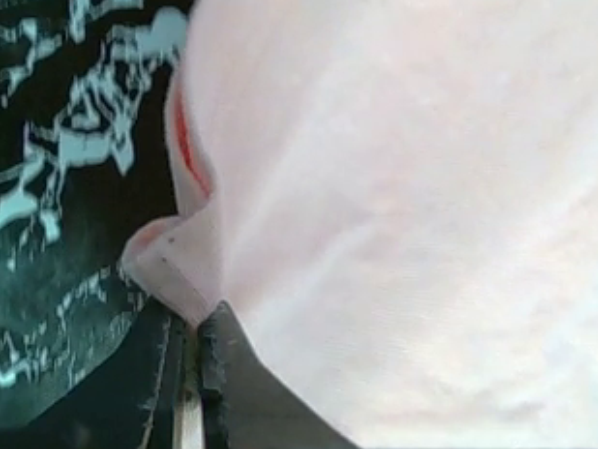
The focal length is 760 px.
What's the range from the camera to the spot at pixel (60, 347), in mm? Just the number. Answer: 199
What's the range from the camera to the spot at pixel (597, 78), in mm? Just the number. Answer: 229
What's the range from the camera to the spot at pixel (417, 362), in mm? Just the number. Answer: 231
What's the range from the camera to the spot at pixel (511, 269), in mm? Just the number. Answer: 238
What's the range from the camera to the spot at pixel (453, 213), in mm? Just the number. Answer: 220
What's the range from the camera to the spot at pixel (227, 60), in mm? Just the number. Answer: 177
